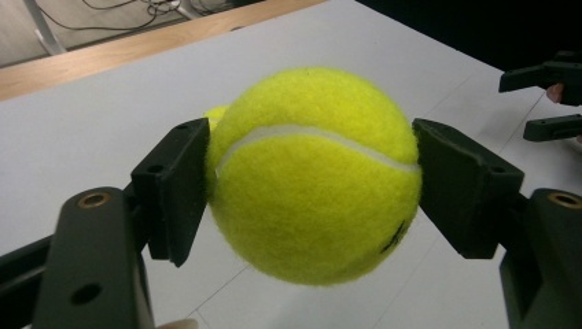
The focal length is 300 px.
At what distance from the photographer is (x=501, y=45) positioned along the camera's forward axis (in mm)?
877

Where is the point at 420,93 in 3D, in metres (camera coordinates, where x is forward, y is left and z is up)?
(0.413, -0.180, 0.099)

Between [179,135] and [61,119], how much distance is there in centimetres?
28.4

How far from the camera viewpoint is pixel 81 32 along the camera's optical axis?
5.466ft

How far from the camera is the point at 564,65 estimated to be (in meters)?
0.325

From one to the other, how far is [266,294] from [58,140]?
9.60 inches

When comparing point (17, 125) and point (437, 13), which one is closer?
point (17, 125)

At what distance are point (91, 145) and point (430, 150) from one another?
29.9cm

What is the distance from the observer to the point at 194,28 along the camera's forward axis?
1.616ft

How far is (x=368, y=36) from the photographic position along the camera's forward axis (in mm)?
503

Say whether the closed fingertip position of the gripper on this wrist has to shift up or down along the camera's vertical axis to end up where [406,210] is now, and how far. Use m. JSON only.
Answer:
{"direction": "down", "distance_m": 0.018}

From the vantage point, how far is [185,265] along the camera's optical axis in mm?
217

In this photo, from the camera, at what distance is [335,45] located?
46.6 centimetres

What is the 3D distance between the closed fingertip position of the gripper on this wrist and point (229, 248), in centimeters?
15.0

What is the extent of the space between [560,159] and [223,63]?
0.434 m

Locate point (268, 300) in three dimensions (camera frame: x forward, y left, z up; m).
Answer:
(0.209, 0.016, -0.096)

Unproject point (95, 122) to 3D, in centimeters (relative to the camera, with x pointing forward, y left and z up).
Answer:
(30.1, 19.9, 4.3)

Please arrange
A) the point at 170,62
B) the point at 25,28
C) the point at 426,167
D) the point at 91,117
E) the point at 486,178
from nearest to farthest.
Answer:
the point at 486,178
the point at 426,167
the point at 91,117
the point at 170,62
the point at 25,28

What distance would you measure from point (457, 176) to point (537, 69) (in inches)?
14.15

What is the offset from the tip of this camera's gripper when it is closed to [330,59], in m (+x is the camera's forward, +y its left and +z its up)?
(0.328, -0.053, 0.150)

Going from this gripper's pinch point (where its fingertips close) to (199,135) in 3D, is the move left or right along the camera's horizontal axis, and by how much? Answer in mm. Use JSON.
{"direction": "left", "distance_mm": 35}

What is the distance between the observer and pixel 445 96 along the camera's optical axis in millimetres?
415

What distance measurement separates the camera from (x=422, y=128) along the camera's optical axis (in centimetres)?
10.1

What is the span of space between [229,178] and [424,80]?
0.432 metres

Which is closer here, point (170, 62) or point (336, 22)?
point (170, 62)

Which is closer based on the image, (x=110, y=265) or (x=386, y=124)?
(x=110, y=265)

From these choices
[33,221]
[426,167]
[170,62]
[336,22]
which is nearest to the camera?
[426,167]
